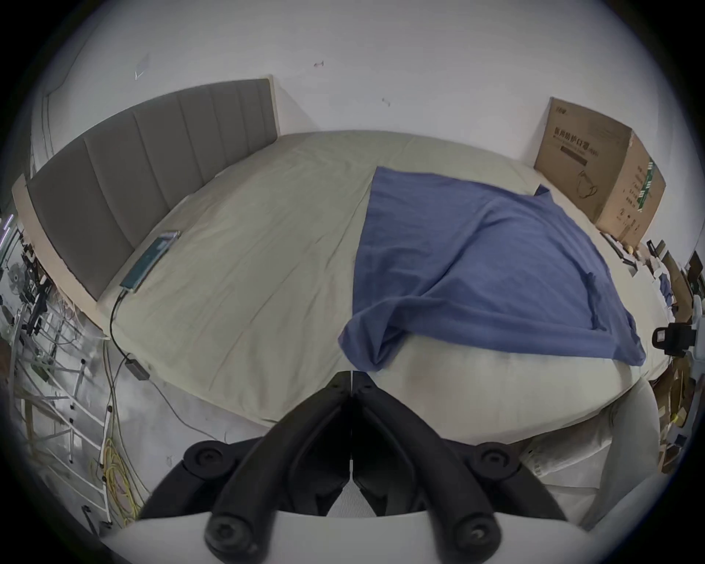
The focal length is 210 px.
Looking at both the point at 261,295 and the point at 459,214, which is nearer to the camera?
the point at 261,295

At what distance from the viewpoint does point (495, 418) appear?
5.42 inches

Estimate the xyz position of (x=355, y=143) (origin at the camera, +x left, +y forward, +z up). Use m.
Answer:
(-0.010, 0.673, 0.527)

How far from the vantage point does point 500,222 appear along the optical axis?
0.335 metres

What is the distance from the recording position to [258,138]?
732 millimetres

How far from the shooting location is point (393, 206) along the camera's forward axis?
0.349 meters

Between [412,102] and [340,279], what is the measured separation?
1057 mm

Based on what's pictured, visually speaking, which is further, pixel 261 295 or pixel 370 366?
pixel 261 295

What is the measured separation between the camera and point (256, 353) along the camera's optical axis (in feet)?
0.590

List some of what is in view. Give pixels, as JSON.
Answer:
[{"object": "cable", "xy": [112, 320]}, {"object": "grey headboard", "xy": [154, 154]}]

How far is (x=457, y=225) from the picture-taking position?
0.318 meters

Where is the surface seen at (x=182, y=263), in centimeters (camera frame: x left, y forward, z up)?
(27.9, 26.8, 3.2)

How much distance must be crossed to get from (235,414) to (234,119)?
2.987 feet

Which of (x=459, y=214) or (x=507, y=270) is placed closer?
(x=507, y=270)

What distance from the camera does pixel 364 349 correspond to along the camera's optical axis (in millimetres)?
174

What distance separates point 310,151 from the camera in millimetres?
615

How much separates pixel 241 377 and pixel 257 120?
1.014 meters

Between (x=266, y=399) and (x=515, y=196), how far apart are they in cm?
65.0
